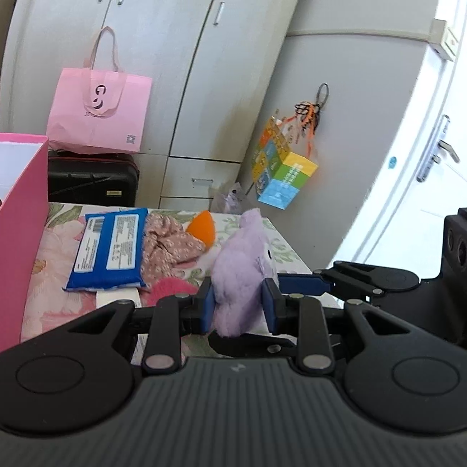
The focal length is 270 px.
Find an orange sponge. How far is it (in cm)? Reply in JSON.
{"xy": [202, 228], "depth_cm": 33.4}
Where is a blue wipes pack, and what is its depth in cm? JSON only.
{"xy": [109, 248], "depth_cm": 26.4}
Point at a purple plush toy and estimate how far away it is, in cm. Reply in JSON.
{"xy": [239, 273], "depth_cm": 13.9}
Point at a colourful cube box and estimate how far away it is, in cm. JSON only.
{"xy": [283, 176], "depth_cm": 77.9}
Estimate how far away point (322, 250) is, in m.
0.761
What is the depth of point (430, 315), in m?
0.133
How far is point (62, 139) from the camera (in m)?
0.655
